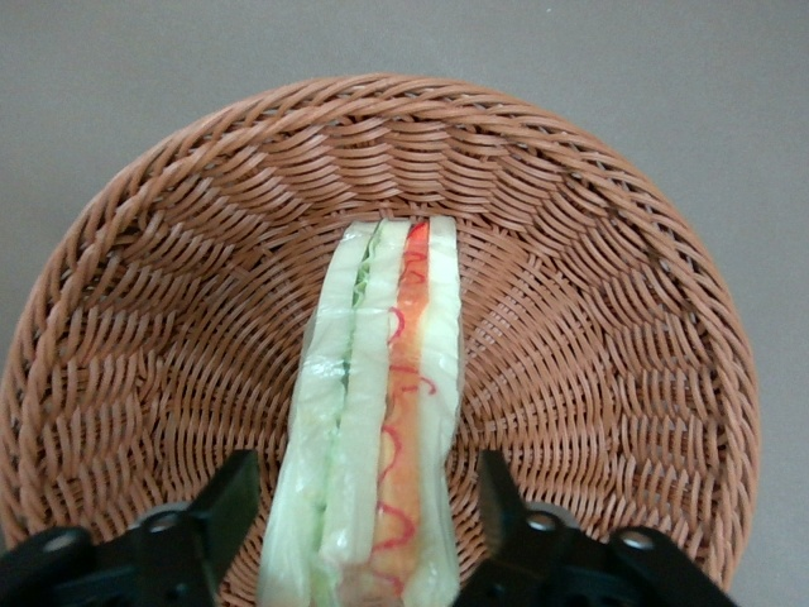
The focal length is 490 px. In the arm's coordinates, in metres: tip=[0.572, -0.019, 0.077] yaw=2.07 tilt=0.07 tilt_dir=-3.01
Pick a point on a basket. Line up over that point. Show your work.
Basket: pixel (156, 348)
Spot straight below the gripper: (371, 467)
Error right in the image ~ -0.099 m
Error up in the image ~ 0.031 m
Image right, in the arm's axes = (cos(yaw), sin(yaw)) = (cos(2.07), sin(2.07)) = (-0.479, 0.878)
Image up, in the arm's axes = (-sin(yaw), cos(yaw)) = (-0.878, -0.479)
Move = error right * image right + error up * image up = -0.099 * (-0.479, 0.878) + 0.031 * (-0.878, -0.479) = (0.020, -0.102) m
Goal = tip + move = (0.572, -0.019) + (0.020, -0.102) = (0.592, -0.121) m
Distance to move = sqrt(0.020**2 + (-0.102)**2) = 0.104 m
Lined up before the move (within 0.02 m)? 0.104 >= 0.02, so no
